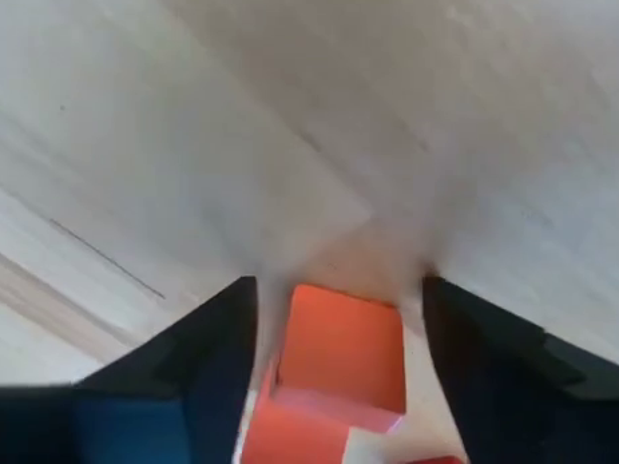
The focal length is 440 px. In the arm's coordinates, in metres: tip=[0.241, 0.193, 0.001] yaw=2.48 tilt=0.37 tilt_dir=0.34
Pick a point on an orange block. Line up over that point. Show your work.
Orange block: pixel (333, 351)
Where the gripper would land: (346, 293)
Offset right in the image ≈ -0.001 m
Offset up in the image ≈ -0.001 m
Image right, in the arm's axes = (cos(yaw), sin(yaw)) = (cos(2.48), sin(2.48)) = (-0.789, 0.614)
Image up, in the arm's axes = (-sin(yaw), cos(yaw)) = (-0.614, -0.789)
Move = offset right × image right + offset up × image up = -0.001 × (-0.789, 0.614) + (-0.001) × (-0.614, -0.789) = (0.001, 0.000) m
New position = tip + move = (0.241, 0.193) + (0.001, 0.000) = (0.242, 0.193) m
Distance to move = √(0.001² + 0.000²) = 0.001 m
Lined up before moving (within 0.02 m)? 0.001 < 0.02, so yes
